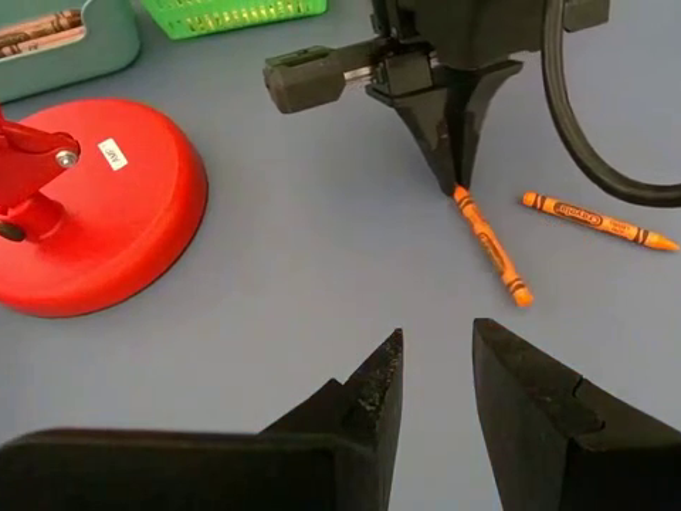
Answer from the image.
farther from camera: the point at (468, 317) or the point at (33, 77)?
The point at (33, 77).

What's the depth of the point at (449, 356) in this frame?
~9.4 inches.

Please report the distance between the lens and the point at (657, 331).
~9.0 inches.

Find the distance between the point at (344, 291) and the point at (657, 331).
~6.7 inches.

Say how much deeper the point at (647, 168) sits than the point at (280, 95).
~2.5 inches.

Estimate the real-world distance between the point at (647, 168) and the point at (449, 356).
~7.0 inches.

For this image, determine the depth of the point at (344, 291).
~10.3 inches.

